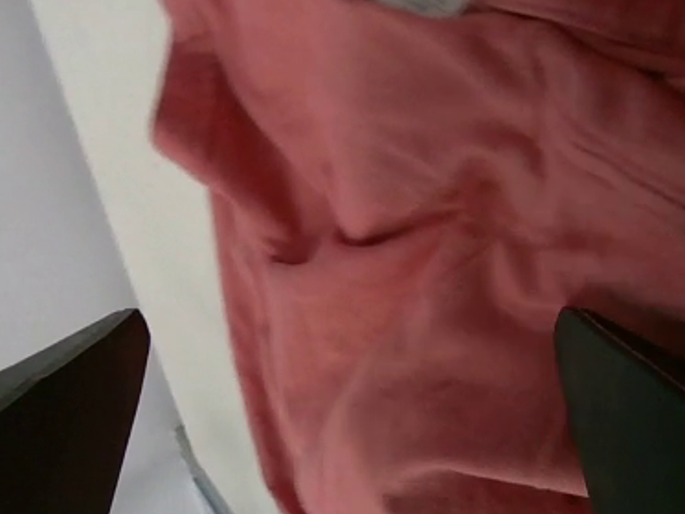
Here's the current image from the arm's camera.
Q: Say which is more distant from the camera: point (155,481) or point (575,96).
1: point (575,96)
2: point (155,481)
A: 2
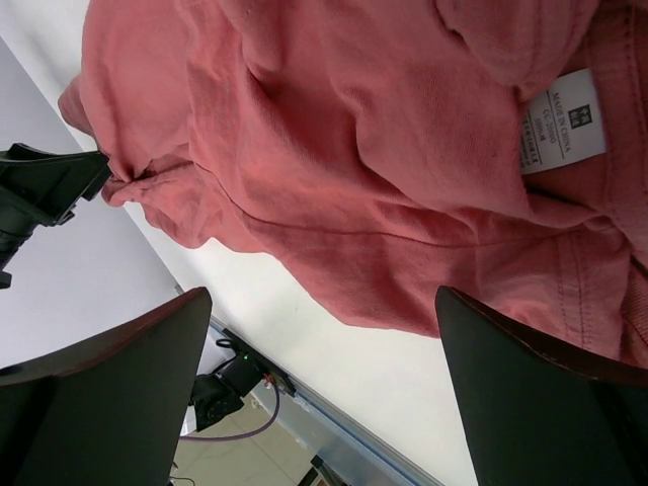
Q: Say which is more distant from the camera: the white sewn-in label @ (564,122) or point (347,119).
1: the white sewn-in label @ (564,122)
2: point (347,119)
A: 2
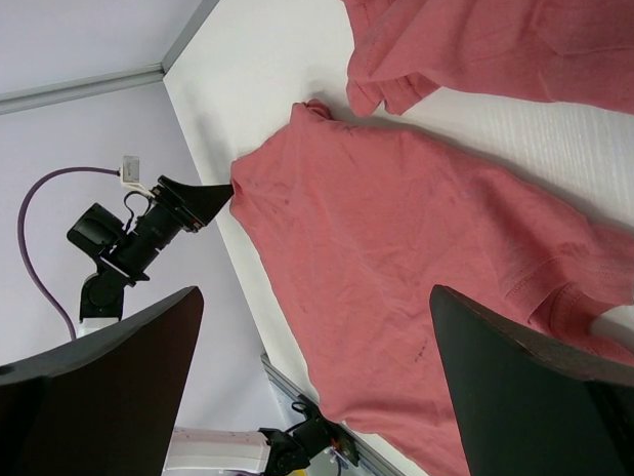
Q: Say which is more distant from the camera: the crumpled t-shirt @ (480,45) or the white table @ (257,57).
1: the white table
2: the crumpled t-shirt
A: 1
